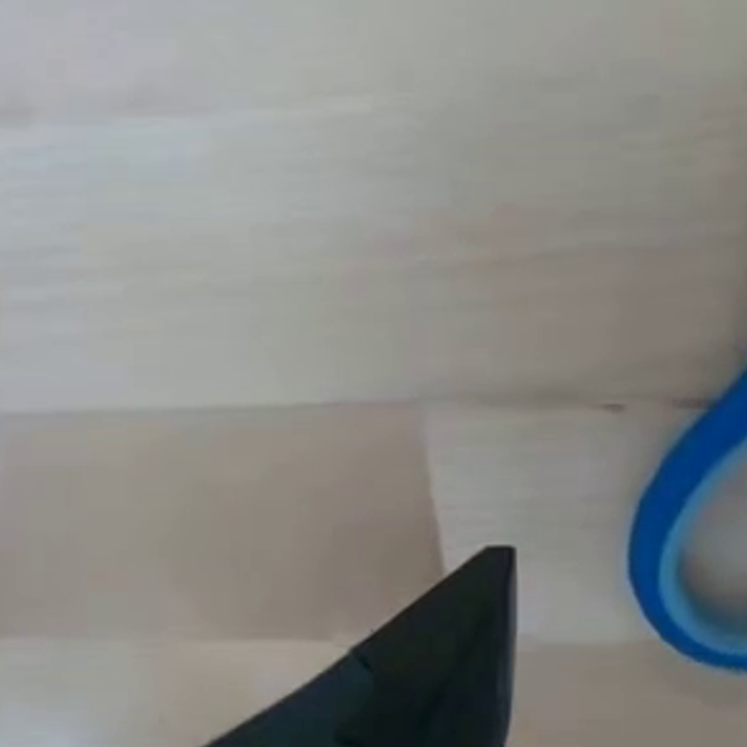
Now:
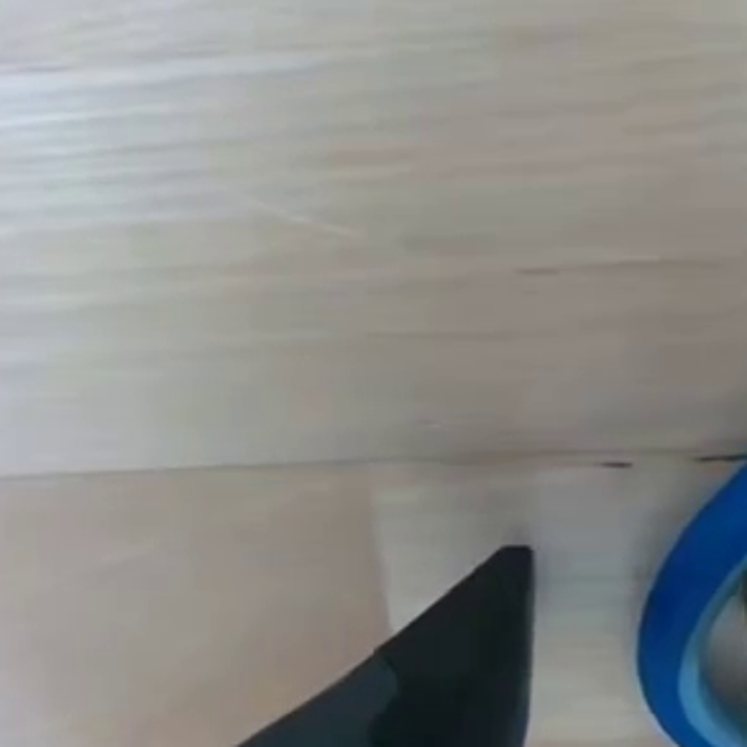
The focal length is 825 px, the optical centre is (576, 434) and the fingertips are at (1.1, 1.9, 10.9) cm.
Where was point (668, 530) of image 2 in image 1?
[650, 462]
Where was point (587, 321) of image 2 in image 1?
[584, 292]
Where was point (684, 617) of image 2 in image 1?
[661, 536]
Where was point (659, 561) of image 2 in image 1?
[642, 490]
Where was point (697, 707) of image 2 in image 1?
[680, 610]
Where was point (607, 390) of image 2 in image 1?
[601, 346]
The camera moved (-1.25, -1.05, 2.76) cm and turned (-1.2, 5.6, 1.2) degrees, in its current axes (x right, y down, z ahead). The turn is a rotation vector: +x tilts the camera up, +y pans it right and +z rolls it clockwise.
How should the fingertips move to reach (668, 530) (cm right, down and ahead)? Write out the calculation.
Match in image 1: (650, 462)
Lens distortion: small
With the camera's turn undone = (650, 462) rotated by (1.2, -5.6, -1.2) degrees = (570, 444)
Parallax in x = 570 - 668 = -98 px
Pixels from centre = 570 - 576 = -6 px
Depth = (focal length * move right - pixels from centre * move ahead) / parallax = (825 * (-1.25) - (-6) * 2.76) / (-98) = (-1031.25 - (-16.56)) / (-98) = -1014.69 / (-98) = 10.4 cm
Right of the camera = (x - centre x) * depth / focal length = (668 - 576) * 10.4 / 825 = 1.2 cm
Down from the camera = (y - centre y) * depth / focal length = (530 - 434) * 10.4 / 825 = 1.2 cm
From the fingertips = (right, down, depth) - fingertips = (1.2, 1.2, 10.4) - (1.1, 1.9, 10.9) = (0.1, -0.7, -0.5) cm
Between the fingers? yes
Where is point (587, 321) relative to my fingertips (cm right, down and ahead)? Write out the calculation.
Match in image 1: (584, 292)
Lens distortion: small
With the camera's turn undone = (584, 292) rotated by (1.2, -5.6, -1.2) degrees = (500, 274)
Parallax in x = 500 - 587 = -87 px
Pixels from centre = 500 - 576 = -76 px
Depth = (focal length * move right - pixels from centre * move ahead) / parallax = (825 * (-1.25) - (-76) * 2.76) / (-87) = (-1031.25 - (-209.76)) / (-87) = -821.49 / (-87) = 9.4 cm
Right of the camera = (x - centre x) * depth / focal length = (587 - 576) * 9.4 / 825 = 0.1 cm
Down from the camera = (y - centre y) * depth / focal length = (321 - 434) * 9.4 / 825 = -1.3 cm
From the fingertips = (right, down, depth) - fingertips = (0.1, -1.3, 9.4) - (1.1, 1.9, 10.9) = (-1.0, -3.2, -1.5) cm
Between the fingers? no
